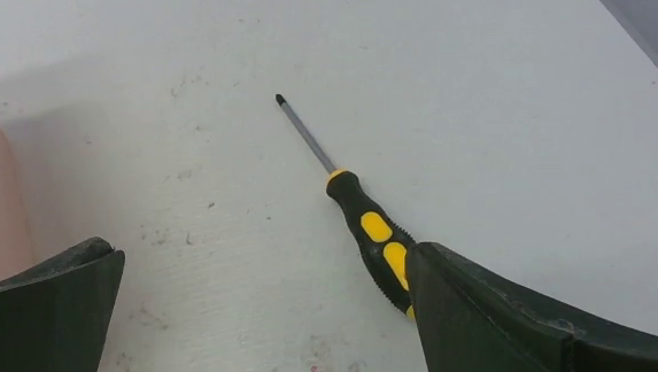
I need to know which of the point at 474,168 and the point at 613,7 is farther from the camera.
the point at 613,7
How much distance separates the camera from the point at 581,339?
~3.1 in
Compute the depth of the point at 470,264 in camera coordinates.
~4.9 in
I want to know how far the point at 64,64 is from the camera.
~17.1 in
Hey, which is nearer the camera, the point at 579,326 or the point at 511,78?
the point at 579,326
Could you tell me how far apart the point at 579,326 and the point at 64,64 really are?
~18.5 in
Between the point at 474,168 and the point at 470,264, what's the distance?
~8.1 in
